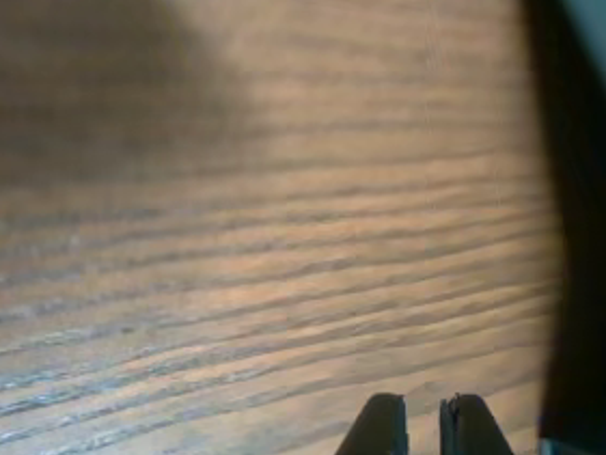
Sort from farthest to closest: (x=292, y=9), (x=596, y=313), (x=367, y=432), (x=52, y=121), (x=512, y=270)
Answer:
1. (x=596, y=313)
2. (x=512, y=270)
3. (x=292, y=9)
4. (x=52, y=121)
5. (x=367, y=432)

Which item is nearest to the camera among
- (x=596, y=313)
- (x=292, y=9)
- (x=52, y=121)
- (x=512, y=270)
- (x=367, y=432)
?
(x=367, y=432)

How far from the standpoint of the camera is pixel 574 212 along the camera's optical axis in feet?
0.674

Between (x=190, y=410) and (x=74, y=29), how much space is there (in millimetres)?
74

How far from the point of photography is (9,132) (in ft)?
0.407

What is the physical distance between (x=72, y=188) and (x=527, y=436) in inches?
5.68

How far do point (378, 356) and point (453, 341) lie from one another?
0.082ft

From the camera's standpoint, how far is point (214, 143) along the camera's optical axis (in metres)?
0.143

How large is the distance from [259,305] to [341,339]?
0.023m

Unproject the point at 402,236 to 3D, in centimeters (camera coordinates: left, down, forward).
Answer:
(-2.5, 0.2, 17.0)

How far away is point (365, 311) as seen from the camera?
0.545 ft

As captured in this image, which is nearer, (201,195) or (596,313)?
(201,195)

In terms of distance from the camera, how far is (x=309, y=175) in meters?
0.155

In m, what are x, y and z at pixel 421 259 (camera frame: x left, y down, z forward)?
(-0.030, 0.008, 0.174)

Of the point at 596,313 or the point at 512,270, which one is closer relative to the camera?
the point at 512,270

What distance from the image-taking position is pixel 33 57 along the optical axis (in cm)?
12.5

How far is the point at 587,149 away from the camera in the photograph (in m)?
0.207

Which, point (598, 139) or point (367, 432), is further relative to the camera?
point (598, 139)

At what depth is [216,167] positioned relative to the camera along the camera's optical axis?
0.143 metres

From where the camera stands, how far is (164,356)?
0.465 feet

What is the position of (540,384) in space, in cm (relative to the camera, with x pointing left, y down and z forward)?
(-7.1, 4.7, 20.3)

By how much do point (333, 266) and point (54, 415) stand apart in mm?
61
